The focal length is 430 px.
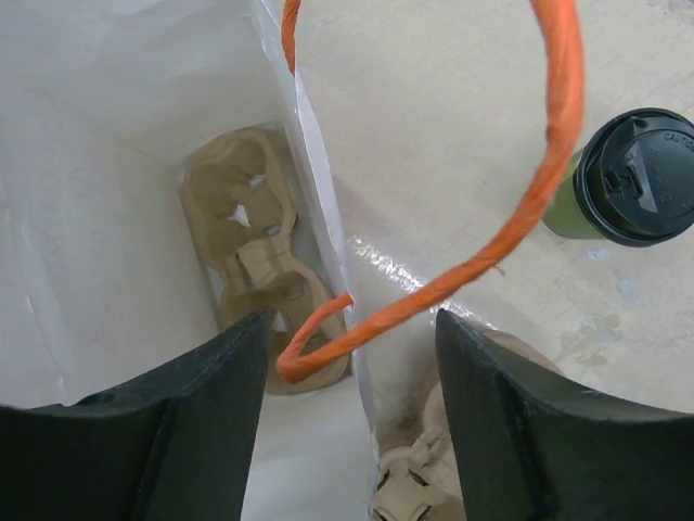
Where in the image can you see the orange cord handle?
[562,130]

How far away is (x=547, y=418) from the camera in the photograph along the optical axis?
63mm

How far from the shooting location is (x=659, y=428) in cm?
4.4

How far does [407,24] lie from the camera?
1.302 feet

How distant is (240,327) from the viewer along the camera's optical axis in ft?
0.410

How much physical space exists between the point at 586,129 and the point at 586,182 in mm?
148

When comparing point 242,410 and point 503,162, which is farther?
point 503,162

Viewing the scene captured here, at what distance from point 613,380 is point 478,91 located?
0.960 ft

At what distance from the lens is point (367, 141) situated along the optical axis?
1.290 feet

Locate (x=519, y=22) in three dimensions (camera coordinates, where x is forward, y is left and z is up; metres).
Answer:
(0.397, -0.155, 0.230)

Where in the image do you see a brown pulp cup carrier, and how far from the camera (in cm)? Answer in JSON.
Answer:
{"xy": [255, 243], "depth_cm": 32.9}

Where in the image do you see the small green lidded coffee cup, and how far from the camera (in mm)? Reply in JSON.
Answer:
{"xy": [624, 178], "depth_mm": 275}

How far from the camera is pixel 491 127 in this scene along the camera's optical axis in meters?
0.394

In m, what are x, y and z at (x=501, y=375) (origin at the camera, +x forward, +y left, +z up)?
(0.087, -0.030, -0.022)

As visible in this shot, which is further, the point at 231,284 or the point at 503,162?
the point at 503,162

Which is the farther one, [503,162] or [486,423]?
[503,162]

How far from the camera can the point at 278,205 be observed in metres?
0.369

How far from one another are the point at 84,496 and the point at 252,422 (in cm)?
7.4

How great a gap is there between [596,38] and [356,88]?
0.760 feet

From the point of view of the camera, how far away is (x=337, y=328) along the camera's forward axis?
12.64 inches
